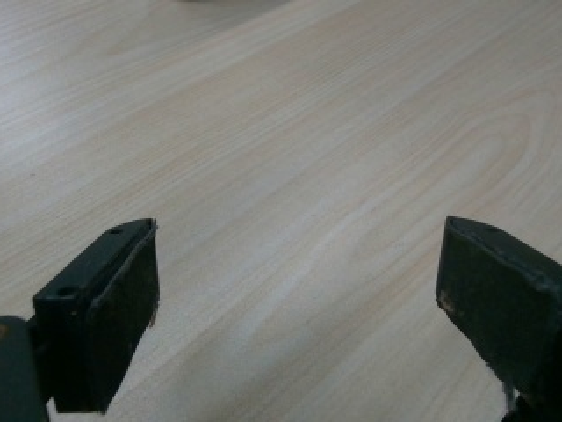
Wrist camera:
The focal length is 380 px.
i need the depth for the spot at 508,299
Measure in inches. Answer: 2.9
Estimate the real-world distance between the spot at 508,299 and the spot at 85,102. Measure in inches. Answer: 7.7
Is the spot at 559,345 farther from the camera than the spot at 527,152, or is it the other way around? Answer: spot at 527,152
Does the spot at 85,102 or the spot at 281,53 sit farther from the camera? Answer: spot at 281,53
